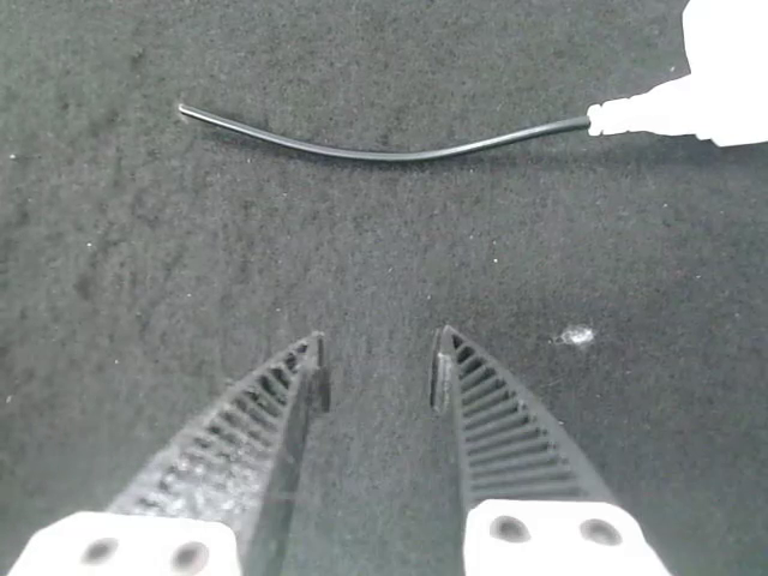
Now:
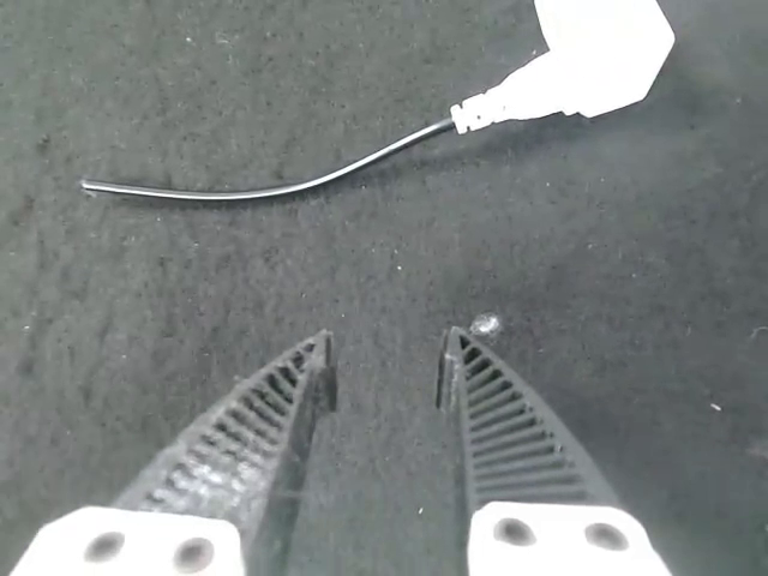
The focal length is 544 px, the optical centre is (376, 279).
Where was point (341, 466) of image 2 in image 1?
[402, 449]
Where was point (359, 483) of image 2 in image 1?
[418, 470]
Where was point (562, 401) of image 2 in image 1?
[643, 428]
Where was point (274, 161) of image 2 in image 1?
[381, 125]
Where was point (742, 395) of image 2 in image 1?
out of view
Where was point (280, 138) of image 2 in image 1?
[391, 103]
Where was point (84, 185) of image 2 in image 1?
[180, 109]
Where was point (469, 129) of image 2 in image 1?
[602, 133]
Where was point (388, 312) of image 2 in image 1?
[476, 303]
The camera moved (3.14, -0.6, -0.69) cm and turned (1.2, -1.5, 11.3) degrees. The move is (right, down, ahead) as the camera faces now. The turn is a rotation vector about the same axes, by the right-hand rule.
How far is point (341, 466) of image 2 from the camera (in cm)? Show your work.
In image 1: (402, 449)
Lens distortion: small
Without the rotation = (402, 449) rotated by (-1.2, 1.5, -11.3) degrees = (451, 452)
Parallax in x = 451 - 341 = 110 px
Pixels from centre = 451 - 376 = 75 px
Depth = (focal length * move right - pixels from centre * move ahead) / parallax = (544 * 3.14 - 75 * (-0.69)) / 110 = (1708.16 - (-51.75)) / 110 = 1759.91 / 110 = 16.0 cm
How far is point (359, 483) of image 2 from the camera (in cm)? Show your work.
In image 1: (418, 470)
Lens distortion: small
Without the rotation = (418, 470) rotated by (-1.2, 1.5, -11.3) degrees = (471, 470)
Parallax in x = 471 - 359 = 112 px
Pixels from centre = 471 - 376 = 95 px
Depth = (focal length * move right - pixels from centre * move ahead) / parallax = (544 * 3.14 - 95 * (-0.69)) / 112 = (1708.16 - (-65.55)) / 112 = 1773.71 / 112 = 15.8 cm
